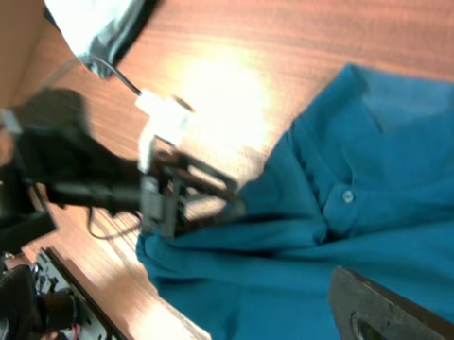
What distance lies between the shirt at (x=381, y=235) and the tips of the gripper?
About 28.2 cm.
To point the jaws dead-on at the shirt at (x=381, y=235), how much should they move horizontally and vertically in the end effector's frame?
Right 18.9 cm / down 11.3 cm.
